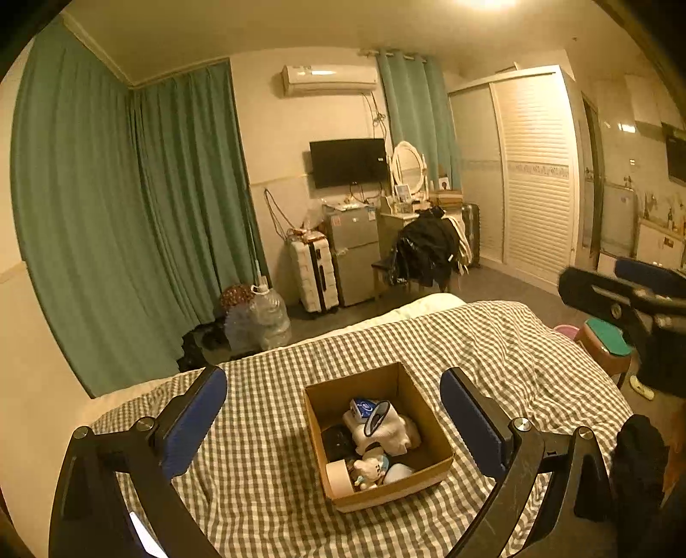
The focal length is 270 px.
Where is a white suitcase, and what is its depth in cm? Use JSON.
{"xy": [313, 266], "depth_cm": 199.2}
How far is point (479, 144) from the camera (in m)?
2.106
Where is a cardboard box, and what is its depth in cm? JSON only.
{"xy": [327, 400], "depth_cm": 46.7}
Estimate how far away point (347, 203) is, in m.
2.223
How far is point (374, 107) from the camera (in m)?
2.086
